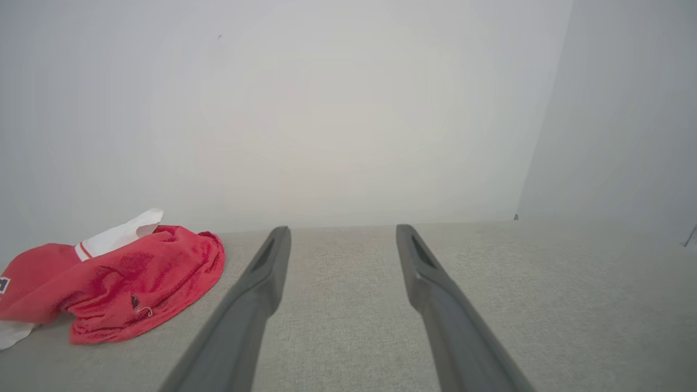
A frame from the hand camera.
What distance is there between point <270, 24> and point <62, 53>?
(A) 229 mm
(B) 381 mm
B
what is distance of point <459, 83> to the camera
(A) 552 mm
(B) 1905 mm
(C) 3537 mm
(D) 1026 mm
A
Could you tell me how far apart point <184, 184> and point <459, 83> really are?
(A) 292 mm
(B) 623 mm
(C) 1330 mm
B
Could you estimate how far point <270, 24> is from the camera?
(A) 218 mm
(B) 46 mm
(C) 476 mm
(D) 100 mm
C
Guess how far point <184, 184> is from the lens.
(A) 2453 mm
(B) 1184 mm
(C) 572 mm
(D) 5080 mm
C
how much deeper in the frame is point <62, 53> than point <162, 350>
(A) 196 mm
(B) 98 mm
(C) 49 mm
A
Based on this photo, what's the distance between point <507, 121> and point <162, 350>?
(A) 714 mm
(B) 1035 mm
A
